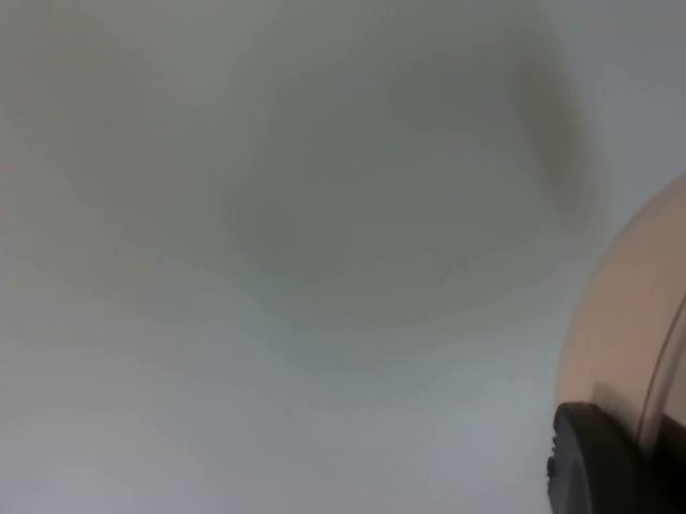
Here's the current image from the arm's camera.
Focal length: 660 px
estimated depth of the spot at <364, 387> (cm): 28
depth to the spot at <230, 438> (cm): 28
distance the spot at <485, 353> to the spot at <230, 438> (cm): 12
